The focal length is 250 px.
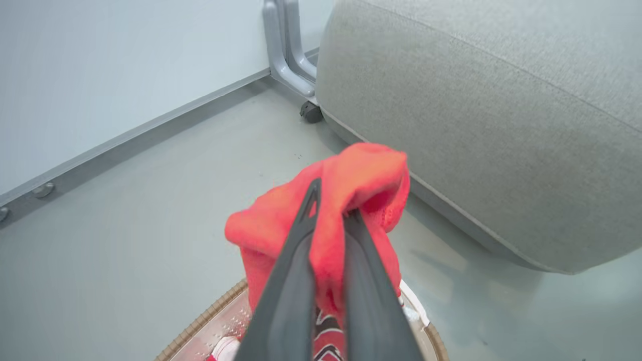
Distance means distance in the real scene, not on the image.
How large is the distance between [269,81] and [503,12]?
0.595 metres

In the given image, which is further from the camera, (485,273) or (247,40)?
(247,40)

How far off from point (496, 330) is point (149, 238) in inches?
23.83

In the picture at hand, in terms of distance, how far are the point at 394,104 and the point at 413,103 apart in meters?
0.029

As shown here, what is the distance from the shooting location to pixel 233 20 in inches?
20.31

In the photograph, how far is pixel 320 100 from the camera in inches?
20.00

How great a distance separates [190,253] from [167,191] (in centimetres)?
15.1

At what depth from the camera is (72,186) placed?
1.606ft

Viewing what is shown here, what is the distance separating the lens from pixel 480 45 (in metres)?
0.285

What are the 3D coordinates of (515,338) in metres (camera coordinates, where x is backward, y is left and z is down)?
(-0.371, -0.305, 0.259)

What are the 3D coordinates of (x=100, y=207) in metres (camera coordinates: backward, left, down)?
(-0.465, 0.432, 0.066)

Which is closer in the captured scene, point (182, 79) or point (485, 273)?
point (485, 273)

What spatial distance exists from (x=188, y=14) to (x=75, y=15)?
17.2 centimetres

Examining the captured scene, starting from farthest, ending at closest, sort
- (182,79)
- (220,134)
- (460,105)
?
(220,134)
(182,79)
(460,105)

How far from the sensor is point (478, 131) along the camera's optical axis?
11.83 inches

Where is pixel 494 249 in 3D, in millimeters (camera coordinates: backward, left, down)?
(-393, -279, 123)

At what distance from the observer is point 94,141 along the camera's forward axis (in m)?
0.454

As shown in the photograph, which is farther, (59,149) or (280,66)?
(280,66)

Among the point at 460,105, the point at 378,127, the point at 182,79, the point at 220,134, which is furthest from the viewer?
the point at 220,134

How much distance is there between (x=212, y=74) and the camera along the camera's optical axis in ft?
1.817

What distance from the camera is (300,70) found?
26.53 inches

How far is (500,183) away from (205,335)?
0.392 meters

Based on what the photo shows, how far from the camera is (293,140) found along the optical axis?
1.989 feet
